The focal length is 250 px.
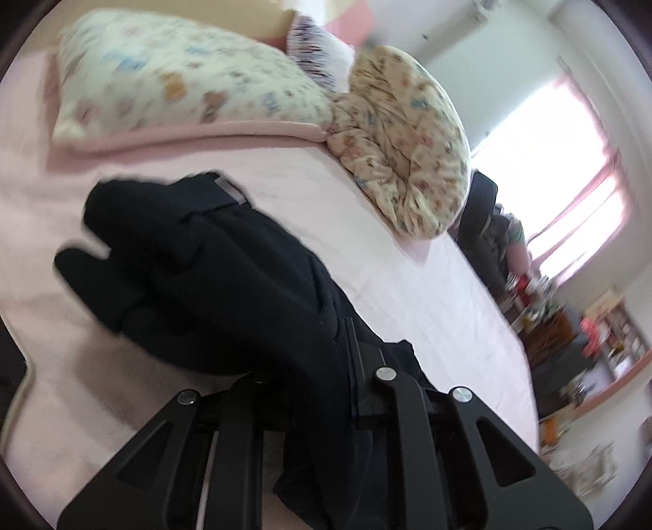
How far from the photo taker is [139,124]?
0.165m

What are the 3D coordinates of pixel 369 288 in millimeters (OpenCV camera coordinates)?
(68, 35, 383)

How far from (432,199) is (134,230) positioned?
0.600 m

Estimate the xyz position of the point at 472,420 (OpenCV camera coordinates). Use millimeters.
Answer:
(42, 44, 52)

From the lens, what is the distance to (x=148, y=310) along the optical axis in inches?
3.38

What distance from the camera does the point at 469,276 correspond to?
3.270 feet

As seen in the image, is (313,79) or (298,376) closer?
(298,376)

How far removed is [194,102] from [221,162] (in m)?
0.100

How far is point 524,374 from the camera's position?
0.905 meters

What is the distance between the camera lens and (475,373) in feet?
1.665

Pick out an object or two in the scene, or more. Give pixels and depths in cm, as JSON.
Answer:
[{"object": "pink bed", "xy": [428, 294], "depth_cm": 54.1}, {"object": "rolled patterned quilt", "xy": [408, 135], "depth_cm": 53.9}, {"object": "patterned pillow", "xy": [183, 90], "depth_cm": 18.5}]

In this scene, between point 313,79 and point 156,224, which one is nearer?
point 156,224

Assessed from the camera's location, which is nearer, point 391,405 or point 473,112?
point 391,405

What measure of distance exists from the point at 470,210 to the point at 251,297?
1839 mm

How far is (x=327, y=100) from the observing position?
527 millimetres

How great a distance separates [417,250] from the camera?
653 millimetres

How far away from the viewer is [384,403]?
0.067 meters

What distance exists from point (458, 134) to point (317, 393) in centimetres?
66.0
